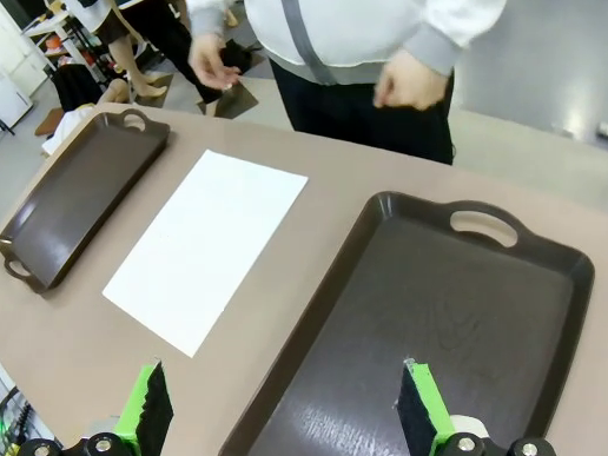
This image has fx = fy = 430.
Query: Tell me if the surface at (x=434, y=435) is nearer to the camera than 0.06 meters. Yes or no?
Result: No.
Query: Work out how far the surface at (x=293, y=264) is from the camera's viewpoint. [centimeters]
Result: It's roughly 53.7 centimeters from the lens.
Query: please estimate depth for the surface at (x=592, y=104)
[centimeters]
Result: Maybe 162.8 centimeters.
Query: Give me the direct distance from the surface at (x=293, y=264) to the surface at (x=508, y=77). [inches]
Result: That's roughly 73.1 inches.
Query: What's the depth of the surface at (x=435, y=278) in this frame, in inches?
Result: About 18.4 inches from the camera.
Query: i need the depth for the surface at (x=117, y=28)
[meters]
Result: That's 2.070 meters.
